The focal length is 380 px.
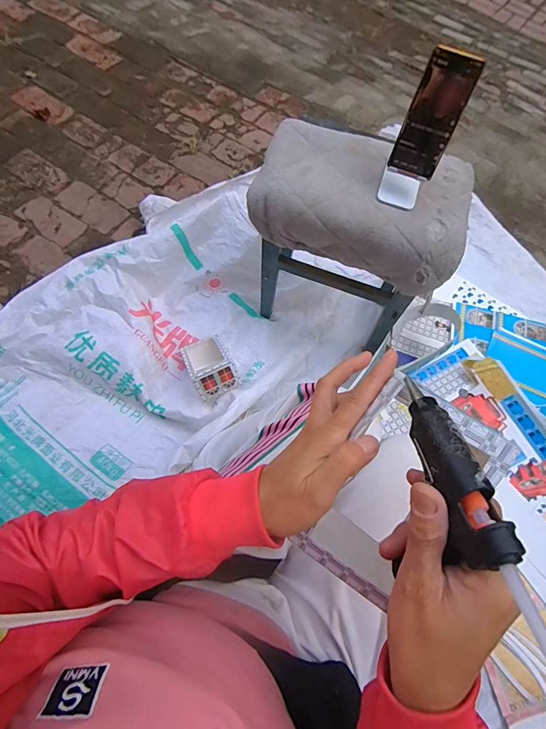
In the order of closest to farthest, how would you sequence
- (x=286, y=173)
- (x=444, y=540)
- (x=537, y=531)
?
(x=444, y=540)
(x=286, y=173)
(x=537, y=531)

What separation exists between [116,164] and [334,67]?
929 millimetres

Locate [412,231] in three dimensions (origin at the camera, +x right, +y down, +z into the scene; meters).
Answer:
(0.233, -0.223, 0.639)

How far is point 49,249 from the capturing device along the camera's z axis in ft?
3.695

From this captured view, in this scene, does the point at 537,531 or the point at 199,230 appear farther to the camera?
the point at 199,230

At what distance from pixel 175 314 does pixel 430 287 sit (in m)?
0.663

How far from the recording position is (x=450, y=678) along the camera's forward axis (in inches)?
8.19

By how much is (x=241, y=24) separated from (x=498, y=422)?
5.754 ft

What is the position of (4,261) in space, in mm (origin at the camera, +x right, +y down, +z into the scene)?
(-778, -297, 1109)

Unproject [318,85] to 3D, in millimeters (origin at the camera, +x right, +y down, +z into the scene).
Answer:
(168, -1031, 1418)

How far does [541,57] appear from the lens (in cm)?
188.7

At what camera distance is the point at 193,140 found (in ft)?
4.209

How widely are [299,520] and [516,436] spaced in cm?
85.7

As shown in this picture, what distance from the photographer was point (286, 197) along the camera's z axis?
0.660m

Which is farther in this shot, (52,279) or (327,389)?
(52,279)

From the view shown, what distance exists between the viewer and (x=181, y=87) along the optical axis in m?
1.361

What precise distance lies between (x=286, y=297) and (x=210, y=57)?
40.08 inches

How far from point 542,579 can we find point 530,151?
1.476m

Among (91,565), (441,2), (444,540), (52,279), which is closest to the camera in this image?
(444,540)

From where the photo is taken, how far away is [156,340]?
99.5 cm

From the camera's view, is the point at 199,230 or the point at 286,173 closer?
the point at 286,173

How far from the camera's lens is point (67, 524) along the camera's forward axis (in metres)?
0.328

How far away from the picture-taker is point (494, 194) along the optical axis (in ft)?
4.226
